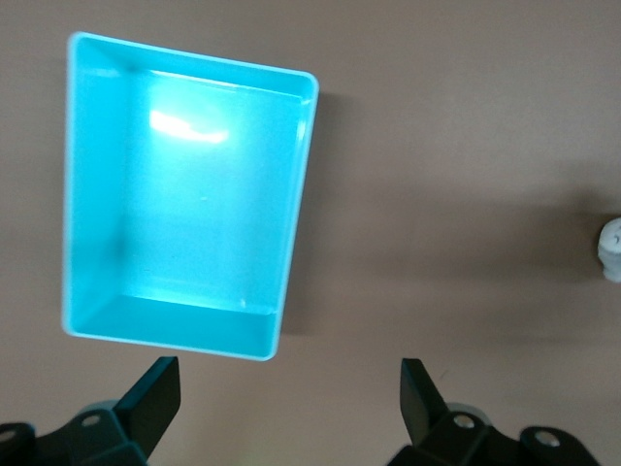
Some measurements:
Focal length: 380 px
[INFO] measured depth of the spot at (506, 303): 22 inches.
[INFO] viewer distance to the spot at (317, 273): 21 inches.
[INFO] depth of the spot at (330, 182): 20 inches.
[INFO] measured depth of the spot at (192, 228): 20 inches.
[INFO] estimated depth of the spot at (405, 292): 21 inches.
